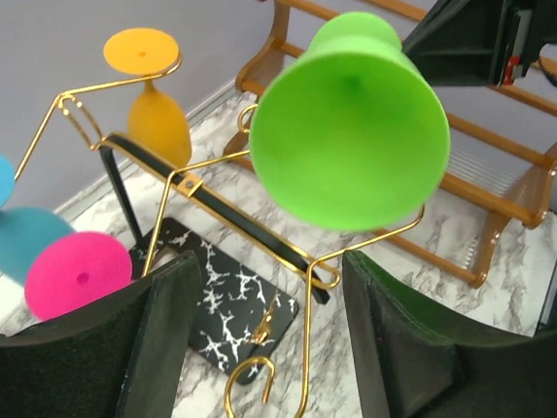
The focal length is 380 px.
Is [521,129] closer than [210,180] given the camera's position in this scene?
Yes

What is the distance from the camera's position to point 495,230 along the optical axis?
0.64m

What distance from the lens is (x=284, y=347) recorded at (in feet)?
1.78

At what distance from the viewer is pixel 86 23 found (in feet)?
1.67

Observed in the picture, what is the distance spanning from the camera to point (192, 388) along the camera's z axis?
1.652 ft

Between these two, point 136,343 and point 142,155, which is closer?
point 136,343

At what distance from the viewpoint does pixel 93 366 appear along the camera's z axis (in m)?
0.07

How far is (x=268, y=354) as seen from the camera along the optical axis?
0.52 meters

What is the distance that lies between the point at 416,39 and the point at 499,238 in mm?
537

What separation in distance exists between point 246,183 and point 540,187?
18.34 inches

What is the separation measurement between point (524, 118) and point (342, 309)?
0.40 m

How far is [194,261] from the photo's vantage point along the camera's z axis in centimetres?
14.5

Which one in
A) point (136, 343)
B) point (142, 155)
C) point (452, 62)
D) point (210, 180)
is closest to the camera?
point (136, 343)

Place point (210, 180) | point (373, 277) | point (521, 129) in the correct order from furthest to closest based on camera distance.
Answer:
point (210, 180) > point (521, 129) > point (373, 277)

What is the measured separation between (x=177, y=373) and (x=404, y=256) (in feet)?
1.90

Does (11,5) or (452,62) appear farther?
(11,5)

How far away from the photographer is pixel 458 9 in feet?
0.83

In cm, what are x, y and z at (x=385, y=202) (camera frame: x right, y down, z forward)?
(4.9, -0.3, 17.3)

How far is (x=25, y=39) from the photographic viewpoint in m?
0.46

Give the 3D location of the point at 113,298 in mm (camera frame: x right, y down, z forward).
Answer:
(-42, 23, 96)

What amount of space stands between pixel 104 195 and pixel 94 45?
0.798 feet

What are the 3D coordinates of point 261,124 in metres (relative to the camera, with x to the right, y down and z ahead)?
(-0.007, -0.036, 0.163)

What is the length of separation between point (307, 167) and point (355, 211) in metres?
0.03
